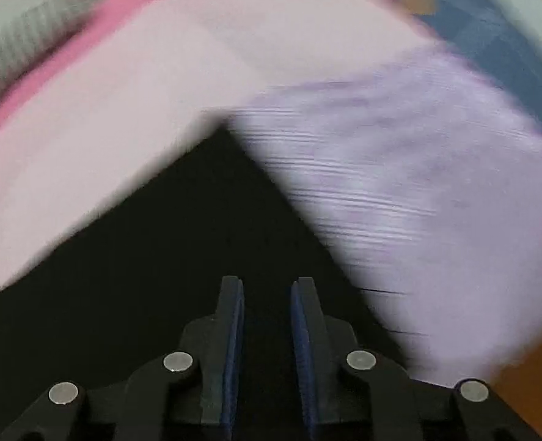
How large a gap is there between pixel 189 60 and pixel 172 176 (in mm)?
126

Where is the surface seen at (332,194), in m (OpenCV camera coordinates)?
(0.032, -0.013, 0.195)

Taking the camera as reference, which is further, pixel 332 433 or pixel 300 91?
pixel 300 91

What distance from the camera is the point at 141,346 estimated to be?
184 mm

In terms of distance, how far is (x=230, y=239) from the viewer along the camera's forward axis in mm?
198

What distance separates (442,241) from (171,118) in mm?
204

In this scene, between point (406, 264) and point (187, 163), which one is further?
point (187, 163)

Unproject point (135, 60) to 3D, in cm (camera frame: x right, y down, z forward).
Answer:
(-13.2, -15.5, 32.5)

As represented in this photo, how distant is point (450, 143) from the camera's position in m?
0.227

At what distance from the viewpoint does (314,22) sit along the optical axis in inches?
12.42

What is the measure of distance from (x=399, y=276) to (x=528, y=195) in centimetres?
10.9

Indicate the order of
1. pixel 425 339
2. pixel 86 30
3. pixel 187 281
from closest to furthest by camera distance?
1. pixel 425 339
2. pixel 187 281
3. pixel 86 30

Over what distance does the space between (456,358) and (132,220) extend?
0.196 metres

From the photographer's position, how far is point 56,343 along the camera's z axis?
0.647 ft

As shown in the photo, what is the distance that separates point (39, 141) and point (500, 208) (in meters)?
0.395

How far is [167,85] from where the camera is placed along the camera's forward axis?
0.287m

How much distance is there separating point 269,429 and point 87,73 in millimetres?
380

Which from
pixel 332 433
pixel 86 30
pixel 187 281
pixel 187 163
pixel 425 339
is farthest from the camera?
pixel 86 30

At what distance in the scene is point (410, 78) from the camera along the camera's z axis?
0.274m

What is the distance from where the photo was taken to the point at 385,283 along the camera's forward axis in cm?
16.6

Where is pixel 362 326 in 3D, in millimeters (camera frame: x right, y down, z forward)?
(41, 48, 160)

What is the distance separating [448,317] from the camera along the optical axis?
0.151 metres

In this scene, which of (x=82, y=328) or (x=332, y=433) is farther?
(x=82, y=328)
